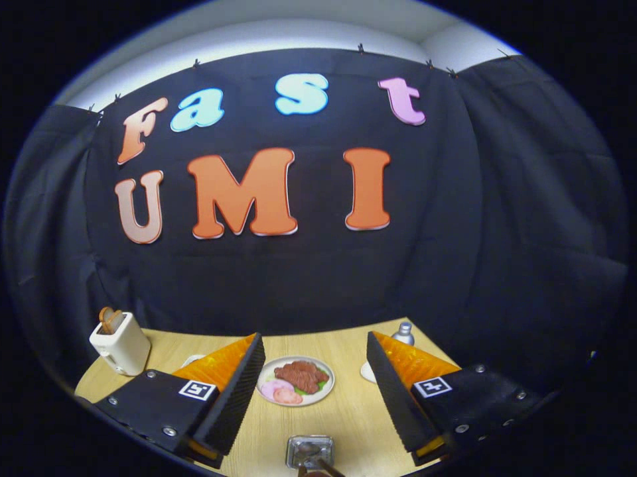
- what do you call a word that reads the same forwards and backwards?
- it's called a palindrome.
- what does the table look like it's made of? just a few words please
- light-coloured wood
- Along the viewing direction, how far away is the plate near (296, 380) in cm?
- about 44.3 cm
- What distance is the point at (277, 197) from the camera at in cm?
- about 64.8 cm
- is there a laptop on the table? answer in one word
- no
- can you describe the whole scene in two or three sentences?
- a gripper with two black and orange jaws reaches over a light table holding a plate of food, a small metallic-looking container and a few other items. behind it hangs a dark curtain decorated with big colourful letters that spell out "fast umi". a white container with something brown sticking out of the top sits on the left side of the table.
